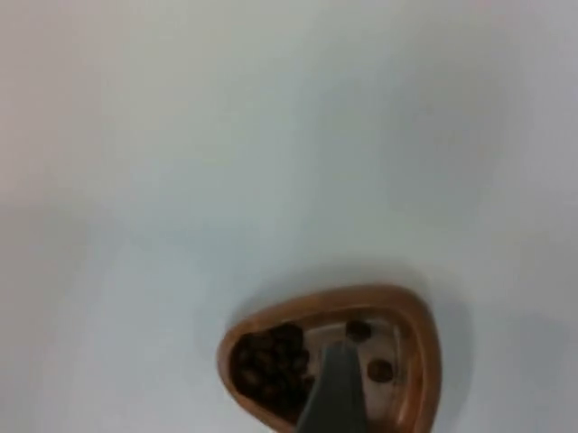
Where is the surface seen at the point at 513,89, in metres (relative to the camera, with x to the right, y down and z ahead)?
(0.098, -0.062, 0.242)

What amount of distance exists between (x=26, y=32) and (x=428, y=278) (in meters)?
0.226

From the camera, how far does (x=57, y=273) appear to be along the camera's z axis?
0.270 meters

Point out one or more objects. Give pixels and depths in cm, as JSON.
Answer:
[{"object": "cup", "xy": [420, 343], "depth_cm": 22.8}]

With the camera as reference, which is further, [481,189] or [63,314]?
[63,314]

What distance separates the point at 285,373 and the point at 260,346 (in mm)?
17

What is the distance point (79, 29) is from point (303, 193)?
5.32 inches

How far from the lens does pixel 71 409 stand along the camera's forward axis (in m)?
0.267

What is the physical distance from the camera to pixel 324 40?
253 millimetres

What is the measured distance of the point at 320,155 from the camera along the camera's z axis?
253 mm

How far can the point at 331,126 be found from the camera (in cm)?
25.3

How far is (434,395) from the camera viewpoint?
9.11 inches

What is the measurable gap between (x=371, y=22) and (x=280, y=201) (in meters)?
0.091

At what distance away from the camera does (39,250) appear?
0.890 feet

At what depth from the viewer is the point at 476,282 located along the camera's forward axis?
244mm

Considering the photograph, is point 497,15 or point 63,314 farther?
point 63,314

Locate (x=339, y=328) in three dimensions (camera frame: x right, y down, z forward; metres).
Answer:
(0.023, 0.043, 0.246)

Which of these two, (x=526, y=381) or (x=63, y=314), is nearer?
(x=526, y=381)
